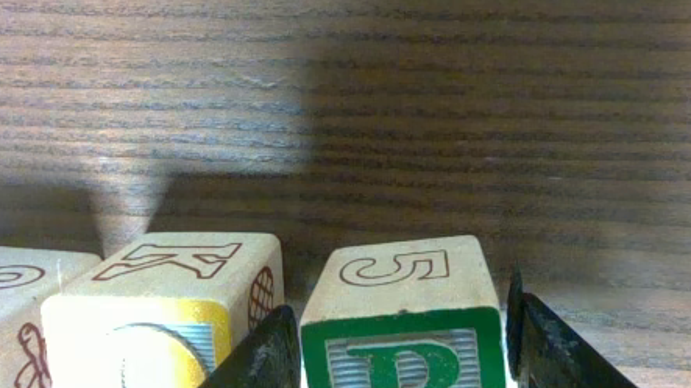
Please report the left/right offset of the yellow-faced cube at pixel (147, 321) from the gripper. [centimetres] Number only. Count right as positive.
-3.7

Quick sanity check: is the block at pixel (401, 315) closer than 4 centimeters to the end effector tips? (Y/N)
Y

